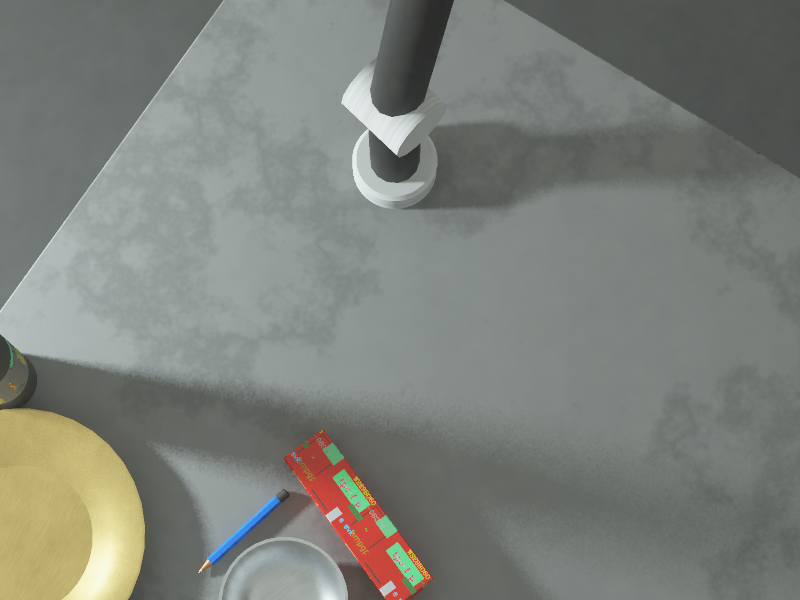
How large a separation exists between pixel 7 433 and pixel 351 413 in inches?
13.04

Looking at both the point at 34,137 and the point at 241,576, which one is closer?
the point at 241,576

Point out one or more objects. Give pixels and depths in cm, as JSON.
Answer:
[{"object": "box", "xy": [358, 518], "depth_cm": 157.9}]

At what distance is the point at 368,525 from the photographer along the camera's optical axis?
5.177ft

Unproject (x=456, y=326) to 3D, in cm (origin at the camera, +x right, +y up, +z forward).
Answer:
(5.6, -2.6, 165.8)

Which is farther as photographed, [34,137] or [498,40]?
[34,137]

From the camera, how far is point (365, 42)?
1.72 meters

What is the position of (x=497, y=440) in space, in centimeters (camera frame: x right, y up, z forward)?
(9.5, -13.6, 163.3)

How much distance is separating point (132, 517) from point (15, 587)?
0.425 ft

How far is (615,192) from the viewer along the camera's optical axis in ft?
5.54

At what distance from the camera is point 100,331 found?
65.21 inches

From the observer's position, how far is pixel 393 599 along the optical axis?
5.127ft

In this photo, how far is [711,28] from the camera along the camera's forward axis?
2.40m

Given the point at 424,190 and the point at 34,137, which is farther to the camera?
the point at 34,137

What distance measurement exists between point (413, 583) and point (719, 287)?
1.387 ft

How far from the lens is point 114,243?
5.500 feet

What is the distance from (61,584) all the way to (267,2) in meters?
0.62

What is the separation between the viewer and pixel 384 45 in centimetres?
138.3
